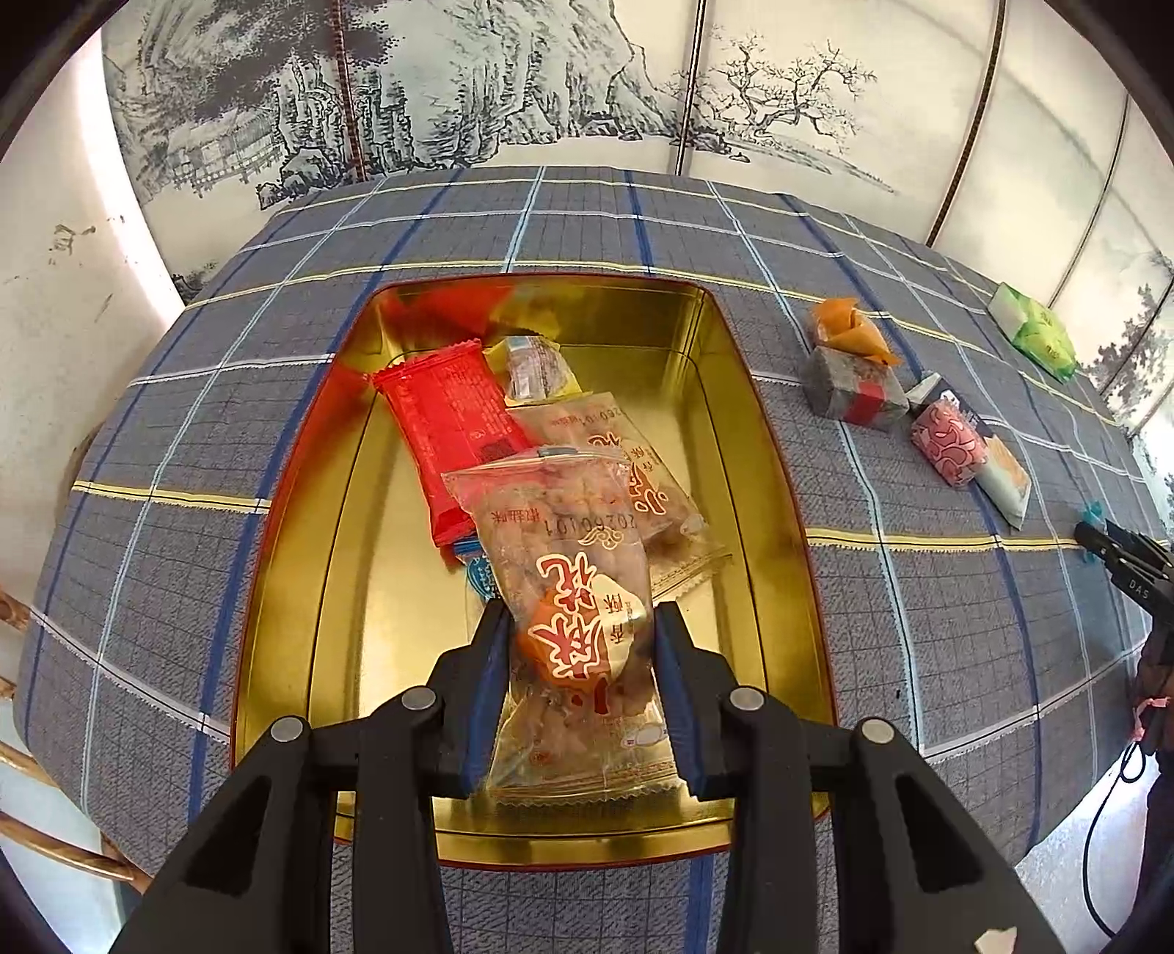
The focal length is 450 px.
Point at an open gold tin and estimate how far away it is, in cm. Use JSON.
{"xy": [748, 456], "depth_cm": 17.7}
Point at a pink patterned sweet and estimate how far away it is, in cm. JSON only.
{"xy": [949, 444], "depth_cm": 20.4}
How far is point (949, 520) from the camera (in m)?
0.200
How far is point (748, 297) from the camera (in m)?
0.296
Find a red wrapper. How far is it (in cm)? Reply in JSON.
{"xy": [447, 426], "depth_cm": 19.4}
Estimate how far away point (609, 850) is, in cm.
9.2
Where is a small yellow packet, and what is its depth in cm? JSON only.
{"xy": [533, 368], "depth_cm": 20.5}
